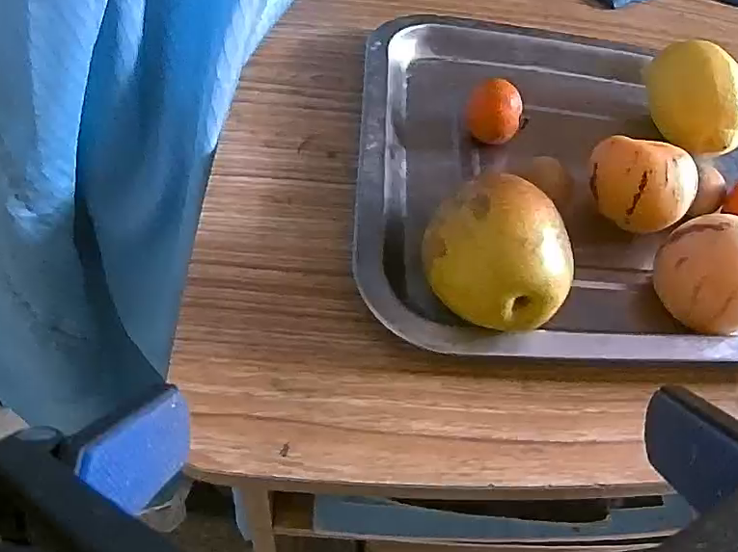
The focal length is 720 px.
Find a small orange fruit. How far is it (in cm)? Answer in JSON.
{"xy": [494, 113], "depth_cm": 31.6}
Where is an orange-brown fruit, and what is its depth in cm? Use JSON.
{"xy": [639, 182], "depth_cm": 27.9}
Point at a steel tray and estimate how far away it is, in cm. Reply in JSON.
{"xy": [580, 87], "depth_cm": 37.2}
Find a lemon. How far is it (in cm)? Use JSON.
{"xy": [697, 87], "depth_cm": 32.3}
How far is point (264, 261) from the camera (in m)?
0.267
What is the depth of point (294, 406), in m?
0.229
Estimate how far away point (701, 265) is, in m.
0.259
